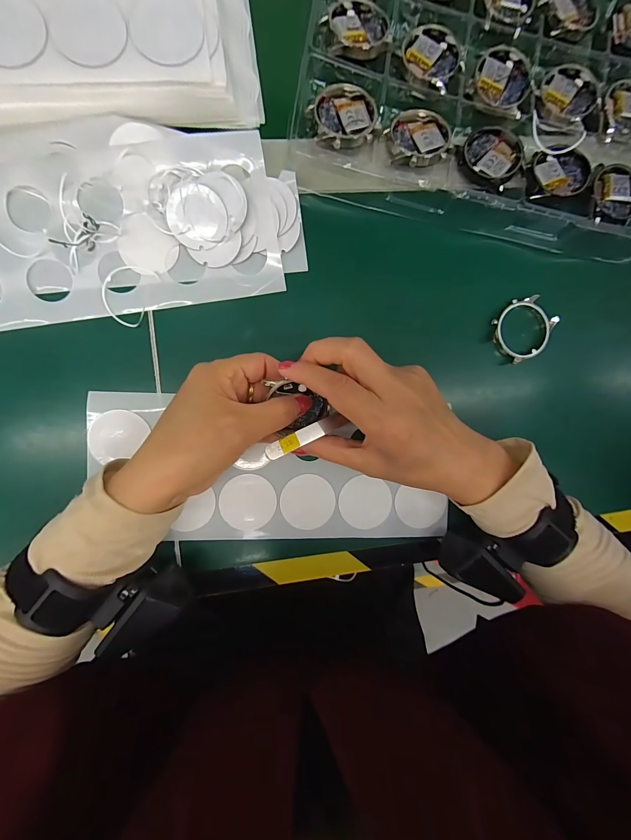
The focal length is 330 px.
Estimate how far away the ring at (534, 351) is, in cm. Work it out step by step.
Edges: (539, 296), (494, 342)
True size: about 5.3 cm
Size in pixels = sqrt((539 - 494)^2 + (342 - 296)^2) = 64 px
Depth = focal length * true size / size in pixels = 330 * 5.3 / 64 = 27.3 cm
